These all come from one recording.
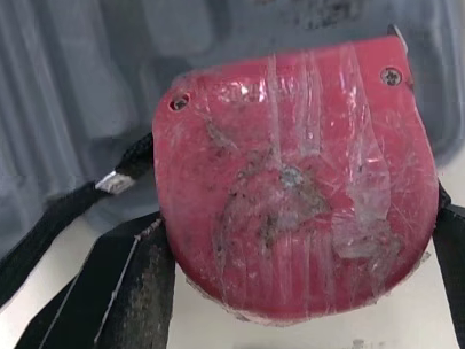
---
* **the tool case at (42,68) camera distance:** 0.12 metres
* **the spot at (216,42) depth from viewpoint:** 0.13 metres
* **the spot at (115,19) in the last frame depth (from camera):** 0.13 metres
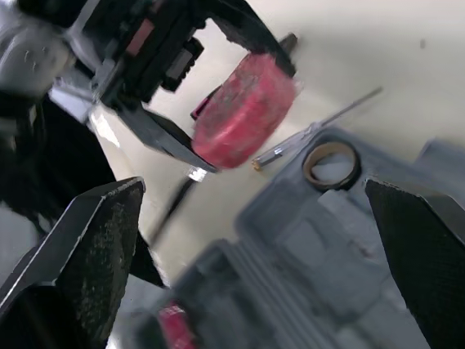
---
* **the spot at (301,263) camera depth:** 0.23 metres
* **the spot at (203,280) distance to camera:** 0.26 metres
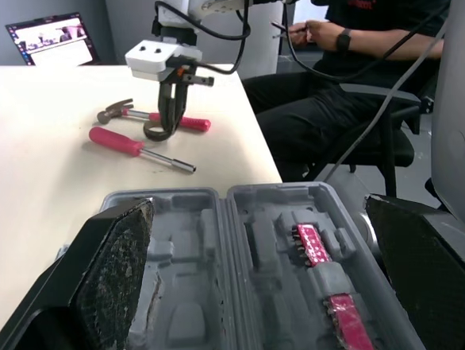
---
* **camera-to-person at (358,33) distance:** 0.86 metres
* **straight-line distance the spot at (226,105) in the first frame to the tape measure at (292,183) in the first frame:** 0.02 metres
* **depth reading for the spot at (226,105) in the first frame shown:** 0.09 metres
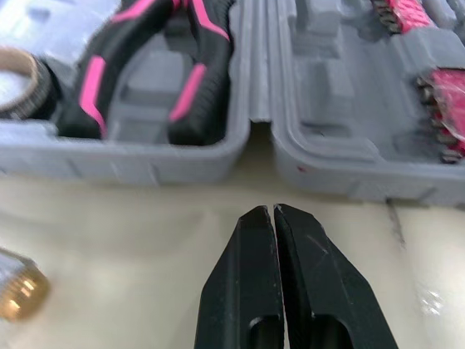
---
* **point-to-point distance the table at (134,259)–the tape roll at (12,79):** 0.08 metres
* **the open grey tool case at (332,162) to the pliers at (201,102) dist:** 0.05 metres
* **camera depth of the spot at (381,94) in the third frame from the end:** 0.27 metres
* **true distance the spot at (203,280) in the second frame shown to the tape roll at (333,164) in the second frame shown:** 0.14 metres
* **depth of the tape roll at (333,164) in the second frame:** 0.25 metres
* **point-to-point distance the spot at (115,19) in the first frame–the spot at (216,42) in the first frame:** 0.03 metres
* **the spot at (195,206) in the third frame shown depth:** 0.32 metres
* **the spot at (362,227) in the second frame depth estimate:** 0.21 metres
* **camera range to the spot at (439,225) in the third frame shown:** 0.07 metres
